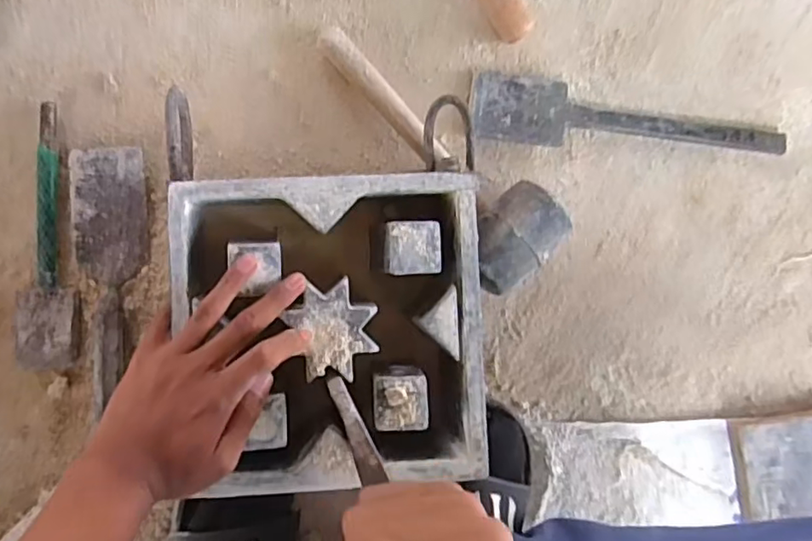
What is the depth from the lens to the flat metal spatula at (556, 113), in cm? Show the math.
Opposite edges: (470, 103), (787, 138)
Actual size across the view ≈ 31.7 cm
Apparent size = √((787 − 470)² + (138 − 103)²) = 319 px
Focal length ≈ 580 px
Depth = focal length × actual size / apparent size = 580 × 31.7 / 319 = 57.6 cm
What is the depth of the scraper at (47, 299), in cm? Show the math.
Opposite edges: (47, 101), (47, 371)
Actual size across the view ≈ 24.8 cm
Apparent size = 371 − 101 = 270 px
Depth = focal length × actual size / apparent size = 580 × 24.8 / 270 = 53.3 cm
